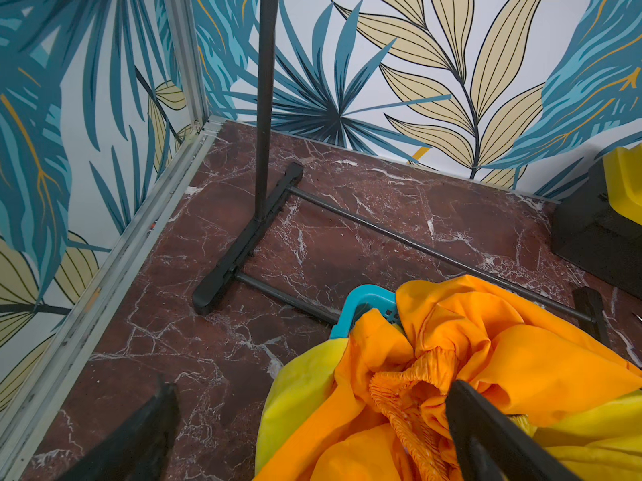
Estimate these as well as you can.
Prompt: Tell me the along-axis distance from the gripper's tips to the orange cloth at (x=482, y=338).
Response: Roughly 5in.

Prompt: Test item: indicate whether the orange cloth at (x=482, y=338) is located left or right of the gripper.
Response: I'd say right.

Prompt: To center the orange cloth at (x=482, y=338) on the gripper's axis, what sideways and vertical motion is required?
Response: The gripper should go 6in right and 4in down.

